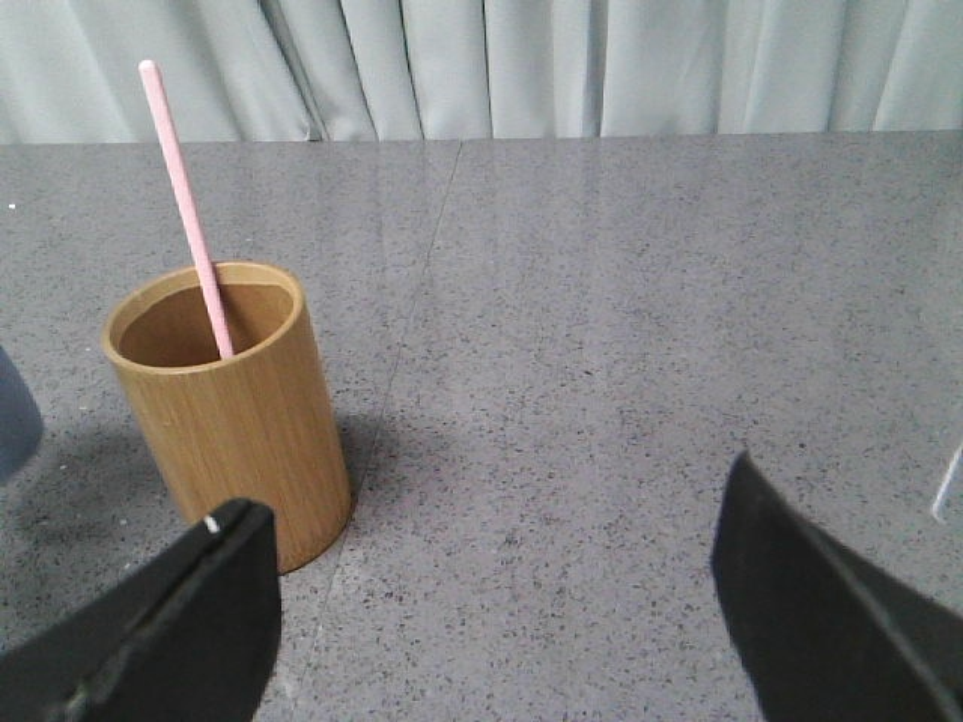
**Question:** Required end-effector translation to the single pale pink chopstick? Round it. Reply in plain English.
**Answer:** 13 cm to the left, 1 cm up and 23 cm forward, gripper frame.

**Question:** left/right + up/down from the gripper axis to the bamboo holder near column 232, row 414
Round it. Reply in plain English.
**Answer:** The sideways and vertical offset from the gripper's axis to the bamboo holder near column 232, row 414 is 10 cm to the left and 6 cm down.

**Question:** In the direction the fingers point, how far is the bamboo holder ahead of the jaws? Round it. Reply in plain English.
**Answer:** Approximately 17 cm.

